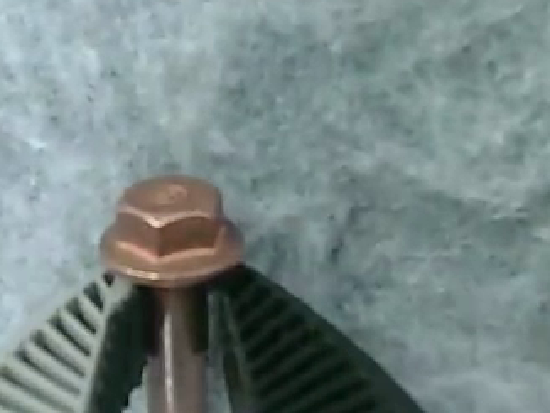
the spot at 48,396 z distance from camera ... 0.09 m.
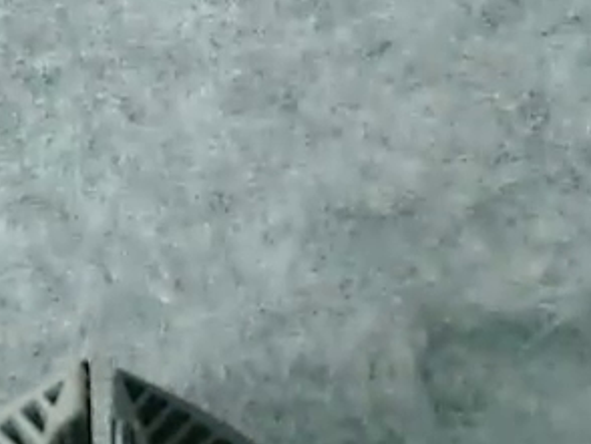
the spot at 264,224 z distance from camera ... 0.20 m.
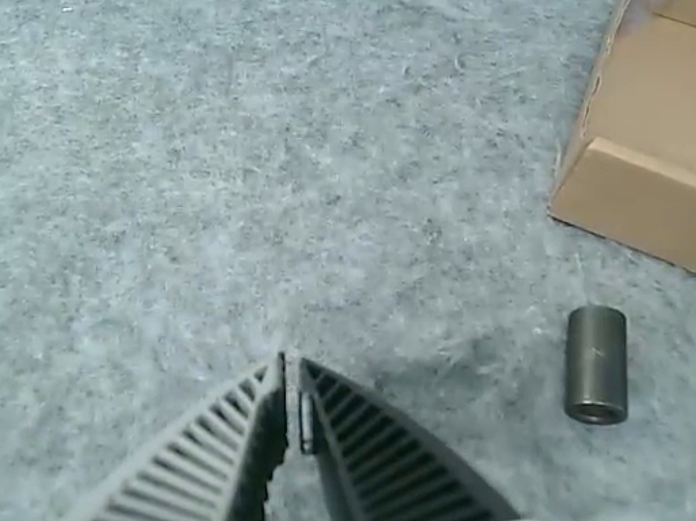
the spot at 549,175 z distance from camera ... 0.24 m.
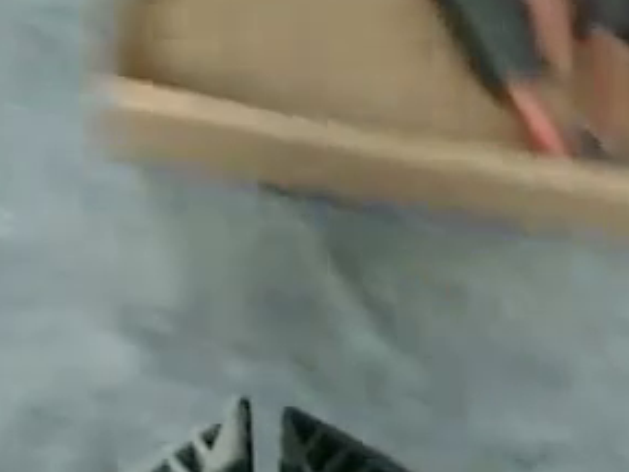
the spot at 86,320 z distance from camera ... 0.24 m.
